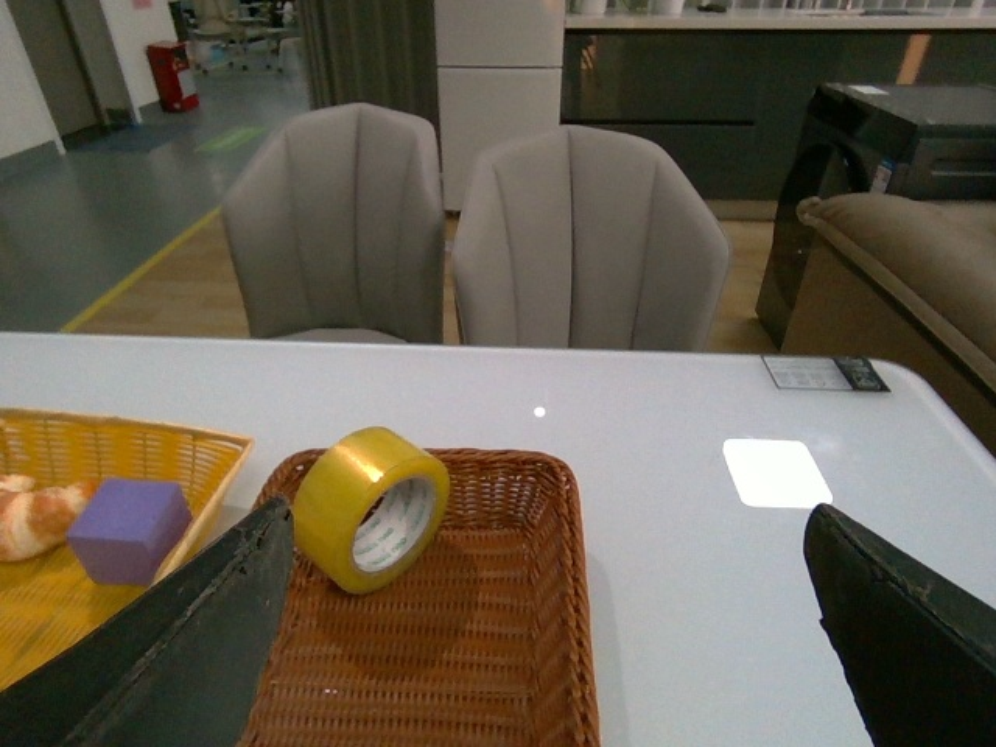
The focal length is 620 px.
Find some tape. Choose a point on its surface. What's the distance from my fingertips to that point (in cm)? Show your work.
Where the fingertips would meet: pixel (547, 520), depth ≈ 10.0 cm
Tape: pixel (371, 498), depth ≈ 41.6 cm
Forward = object depth - fingertip depth = 41.6 - 10.0 = 31.6 cm
Right of the fingertips ≈ -9.3 cm
Down from the fingertips ≈ 5.6 cm
Straight-line distance = √(forward² + right² + down²) = √(31.6² + (-9.3)² + 5.6²) = 33.4 cm
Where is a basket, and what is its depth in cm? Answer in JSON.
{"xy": [469, 652], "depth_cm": 43.4}
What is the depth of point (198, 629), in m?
0.073
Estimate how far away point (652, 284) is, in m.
1.035
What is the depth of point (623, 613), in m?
0.474
